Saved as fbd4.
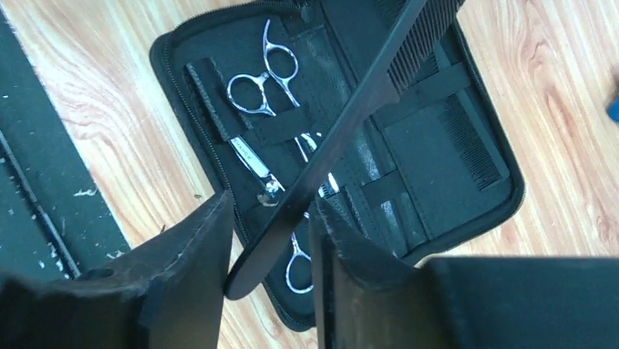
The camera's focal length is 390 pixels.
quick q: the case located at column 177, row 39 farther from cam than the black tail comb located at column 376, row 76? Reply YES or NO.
YES.
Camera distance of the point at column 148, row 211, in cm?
About 24.3 cm.
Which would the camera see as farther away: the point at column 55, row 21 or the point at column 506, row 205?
The point at column 506, row 205.
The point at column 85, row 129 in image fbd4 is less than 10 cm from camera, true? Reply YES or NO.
NO.
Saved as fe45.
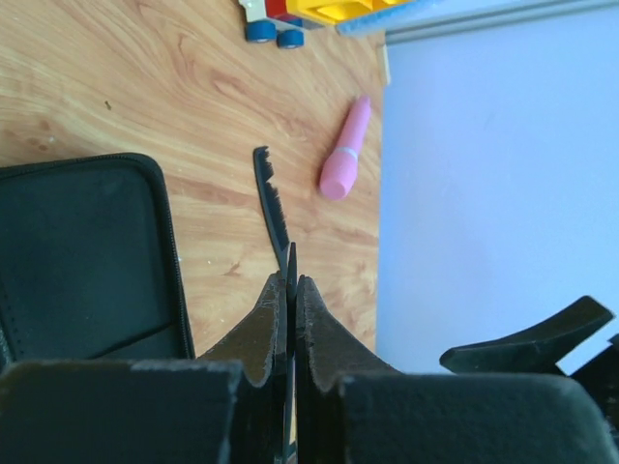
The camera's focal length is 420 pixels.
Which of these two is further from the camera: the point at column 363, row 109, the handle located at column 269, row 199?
The point at column 363, row 109.
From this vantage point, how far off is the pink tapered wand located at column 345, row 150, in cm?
About 55.1 cm.
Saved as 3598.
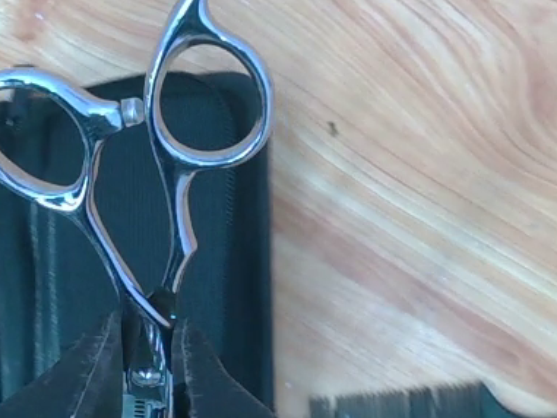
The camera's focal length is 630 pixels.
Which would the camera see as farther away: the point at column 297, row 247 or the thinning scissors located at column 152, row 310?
The point at column 297, row 247.
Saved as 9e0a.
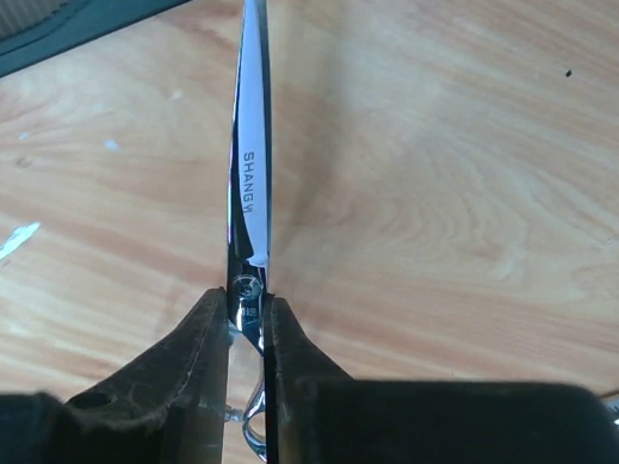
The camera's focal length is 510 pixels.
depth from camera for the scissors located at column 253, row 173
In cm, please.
About 12.4 cm.
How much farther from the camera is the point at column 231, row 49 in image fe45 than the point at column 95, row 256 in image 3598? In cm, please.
12.1 cm.
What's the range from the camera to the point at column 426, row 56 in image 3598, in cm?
About 25.0 cm.
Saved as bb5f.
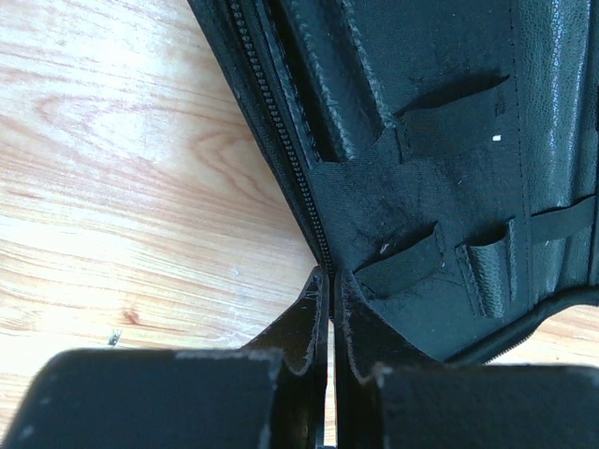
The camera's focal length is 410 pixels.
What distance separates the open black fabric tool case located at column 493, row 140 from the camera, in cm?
About 14.3 cm.
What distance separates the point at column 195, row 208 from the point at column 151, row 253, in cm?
About 2.5 cm.
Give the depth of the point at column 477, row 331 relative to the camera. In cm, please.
About 19.9 cm.
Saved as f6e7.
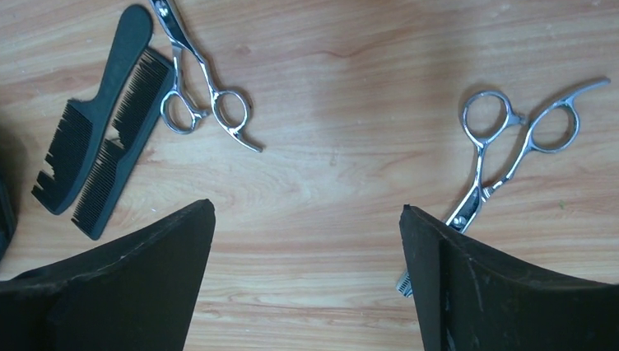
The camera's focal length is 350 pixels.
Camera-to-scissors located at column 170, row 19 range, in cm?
About 20.1 cm.
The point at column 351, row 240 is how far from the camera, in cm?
About 23.8 cm.
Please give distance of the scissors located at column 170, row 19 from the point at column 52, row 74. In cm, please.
About 11.2 cm.
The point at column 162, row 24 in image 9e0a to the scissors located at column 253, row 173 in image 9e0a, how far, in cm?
About 4.3 cm.
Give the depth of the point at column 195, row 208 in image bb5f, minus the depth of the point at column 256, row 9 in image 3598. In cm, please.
-10.1 cm.
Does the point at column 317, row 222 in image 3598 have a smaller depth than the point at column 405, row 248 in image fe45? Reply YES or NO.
YES.
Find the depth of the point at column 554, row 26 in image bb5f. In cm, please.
About 12.4 cm.
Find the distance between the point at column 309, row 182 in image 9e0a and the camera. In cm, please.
About 15.0 cm.
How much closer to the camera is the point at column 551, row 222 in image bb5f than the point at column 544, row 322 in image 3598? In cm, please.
8.1 cm.
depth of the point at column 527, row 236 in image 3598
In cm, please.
About 25.0 cm.
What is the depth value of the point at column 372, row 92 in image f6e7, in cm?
About 19.3 cm.
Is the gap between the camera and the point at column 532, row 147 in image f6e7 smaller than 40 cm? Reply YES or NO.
YES.
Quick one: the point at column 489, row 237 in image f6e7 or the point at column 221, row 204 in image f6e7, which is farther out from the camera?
The point at column 221, row 204 in image f6e7.
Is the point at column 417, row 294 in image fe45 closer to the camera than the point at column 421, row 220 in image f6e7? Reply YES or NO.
NO.
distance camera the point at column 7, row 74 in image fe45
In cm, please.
About 19.0 cm.
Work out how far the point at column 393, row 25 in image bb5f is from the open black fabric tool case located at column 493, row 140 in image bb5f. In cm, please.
About 5.7 cm.
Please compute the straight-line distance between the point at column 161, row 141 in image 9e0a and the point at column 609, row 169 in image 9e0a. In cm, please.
About 12.7 cm.
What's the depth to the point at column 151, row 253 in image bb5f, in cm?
About 15.5 cm.
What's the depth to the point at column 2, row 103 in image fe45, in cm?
About 18.8 cm.
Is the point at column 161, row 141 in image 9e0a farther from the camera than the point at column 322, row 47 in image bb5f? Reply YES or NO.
YES.
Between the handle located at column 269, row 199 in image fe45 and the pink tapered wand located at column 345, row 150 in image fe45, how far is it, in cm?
About 17.4 cm.
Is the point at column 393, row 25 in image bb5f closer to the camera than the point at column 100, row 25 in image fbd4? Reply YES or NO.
YES.
